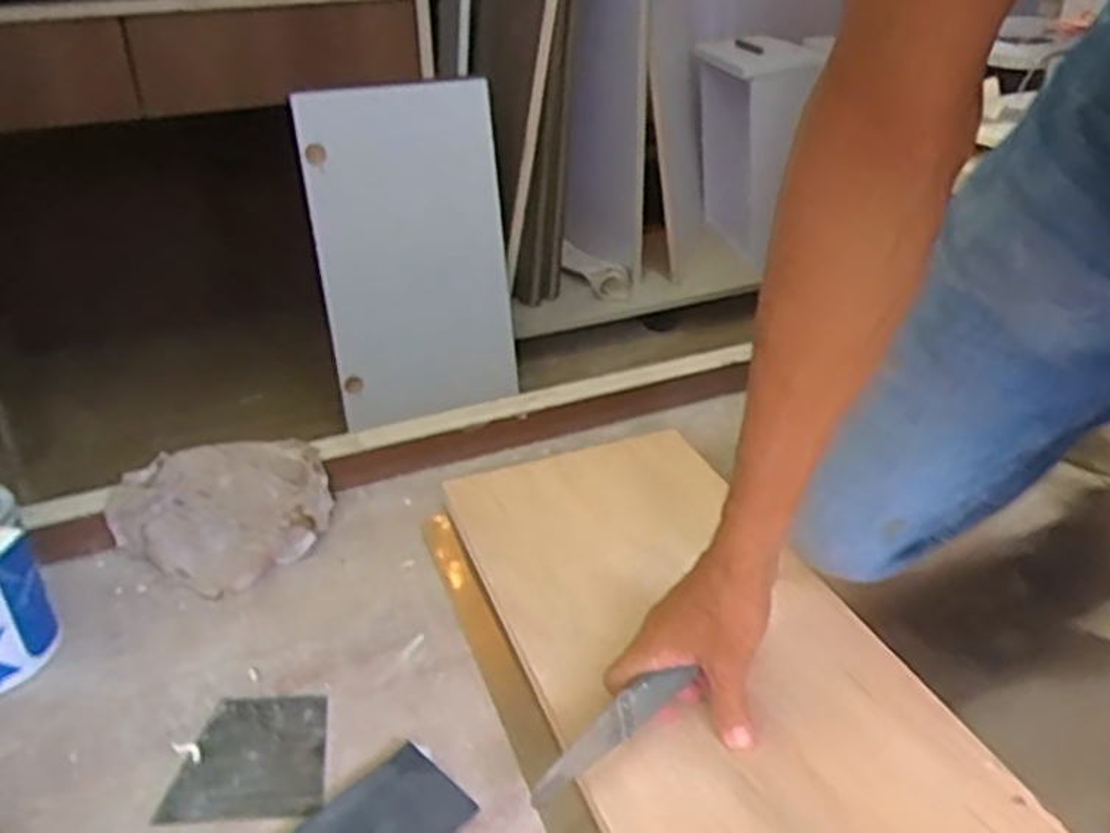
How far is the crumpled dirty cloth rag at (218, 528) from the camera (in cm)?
74.6
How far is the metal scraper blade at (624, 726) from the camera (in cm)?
52.8
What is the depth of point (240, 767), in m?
0.567
